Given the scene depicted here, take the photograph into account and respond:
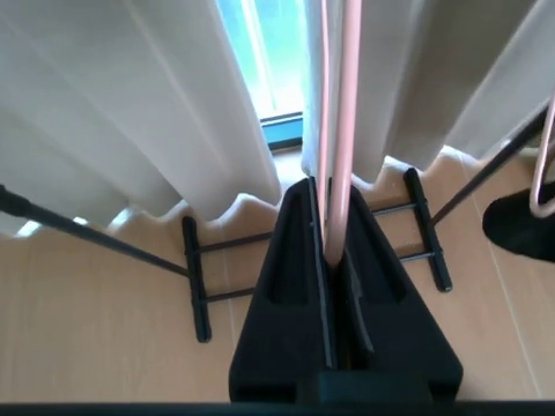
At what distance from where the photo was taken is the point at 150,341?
118.5cm

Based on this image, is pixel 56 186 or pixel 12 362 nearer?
pixel 56 186

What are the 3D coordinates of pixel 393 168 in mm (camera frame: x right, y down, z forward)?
(388, -134, 1253)

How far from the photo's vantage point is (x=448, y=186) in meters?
1.217

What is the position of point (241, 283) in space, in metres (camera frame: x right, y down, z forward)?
(-0.114, 0.239, 1.202)

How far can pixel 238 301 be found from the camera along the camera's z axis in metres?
1.191

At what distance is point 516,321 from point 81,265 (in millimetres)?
1380

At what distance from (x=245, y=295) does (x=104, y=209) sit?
521 millimetres

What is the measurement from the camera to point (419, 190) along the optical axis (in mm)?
1201

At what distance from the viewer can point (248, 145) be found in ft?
2.893

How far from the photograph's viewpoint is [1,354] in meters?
1.232

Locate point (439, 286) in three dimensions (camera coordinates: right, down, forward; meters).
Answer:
(0.487, 0.234, 1.114)

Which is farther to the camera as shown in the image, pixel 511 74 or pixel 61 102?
pixel 511 74

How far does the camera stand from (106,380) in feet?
3.818

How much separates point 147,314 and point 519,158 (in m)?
1.312

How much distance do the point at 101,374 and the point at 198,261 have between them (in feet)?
1.460

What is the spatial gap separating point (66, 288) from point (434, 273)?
1.184 metres

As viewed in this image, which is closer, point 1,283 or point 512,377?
point 512,377

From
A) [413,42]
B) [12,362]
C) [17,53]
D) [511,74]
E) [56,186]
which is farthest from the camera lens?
[12,362]

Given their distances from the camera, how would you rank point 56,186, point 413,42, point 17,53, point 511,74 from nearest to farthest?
point 17,53
point 413,42
point 511,74
point 56,186

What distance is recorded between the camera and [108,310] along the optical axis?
4.047 feet

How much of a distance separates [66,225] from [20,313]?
0.920 m

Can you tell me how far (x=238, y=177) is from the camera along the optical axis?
3.653 feet
